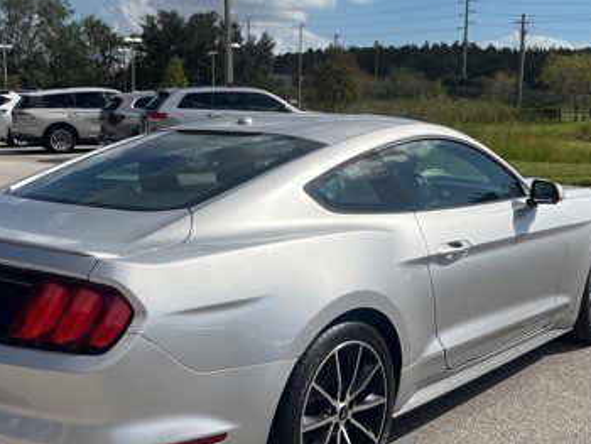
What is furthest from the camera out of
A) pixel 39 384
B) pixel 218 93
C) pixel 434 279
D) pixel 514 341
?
pixel 218 93

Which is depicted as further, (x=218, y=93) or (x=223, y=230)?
(x=218, y=93)

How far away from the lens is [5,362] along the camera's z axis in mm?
2684

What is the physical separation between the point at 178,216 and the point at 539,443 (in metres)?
2.04

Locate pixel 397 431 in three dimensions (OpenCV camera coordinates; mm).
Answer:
(488, 1001, 4112)

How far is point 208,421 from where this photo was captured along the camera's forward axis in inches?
112

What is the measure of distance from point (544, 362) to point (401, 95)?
5241 cm

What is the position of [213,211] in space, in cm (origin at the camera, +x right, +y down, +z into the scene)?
(-30, -4, 321)

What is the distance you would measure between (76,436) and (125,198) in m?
1.17

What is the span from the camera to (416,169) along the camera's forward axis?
4.14 meters

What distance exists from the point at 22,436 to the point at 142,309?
55 centimetres

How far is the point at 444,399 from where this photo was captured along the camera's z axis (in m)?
4.55

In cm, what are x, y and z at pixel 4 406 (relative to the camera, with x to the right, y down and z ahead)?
(-93, 58, 273)

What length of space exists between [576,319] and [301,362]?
9.24ft

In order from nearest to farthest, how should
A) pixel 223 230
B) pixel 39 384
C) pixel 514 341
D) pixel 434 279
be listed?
pixel 39 384 → pixel 223 230 → pixel 434 279 → pixel 514 341

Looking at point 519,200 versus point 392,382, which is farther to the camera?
point 519,200

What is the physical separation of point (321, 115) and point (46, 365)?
8.12 ft

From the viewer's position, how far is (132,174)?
3.85 m

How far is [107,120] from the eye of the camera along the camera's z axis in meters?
20.6

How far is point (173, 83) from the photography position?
7559 centimetres

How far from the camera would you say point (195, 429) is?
2811mm

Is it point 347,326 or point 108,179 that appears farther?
point 108,179

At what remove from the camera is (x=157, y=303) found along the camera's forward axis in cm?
271
